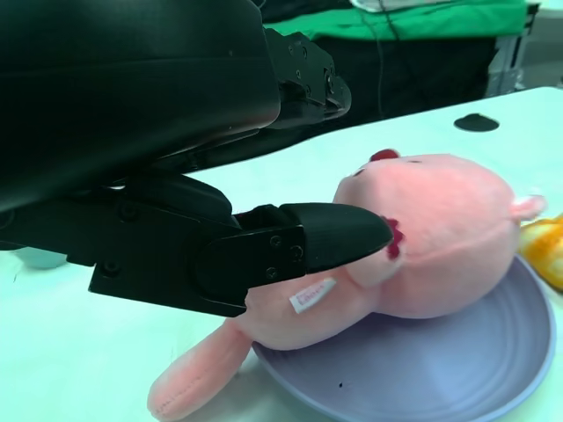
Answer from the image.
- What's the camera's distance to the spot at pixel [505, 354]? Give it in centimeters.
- 21.9 cm
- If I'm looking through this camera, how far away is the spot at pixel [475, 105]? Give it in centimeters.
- 58.1 cm
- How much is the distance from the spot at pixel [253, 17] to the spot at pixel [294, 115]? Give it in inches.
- 1.9 in
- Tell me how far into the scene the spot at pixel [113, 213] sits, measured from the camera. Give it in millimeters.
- 78 mm
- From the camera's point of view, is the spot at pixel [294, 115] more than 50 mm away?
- Yes
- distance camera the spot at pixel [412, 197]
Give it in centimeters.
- 18.5 cm
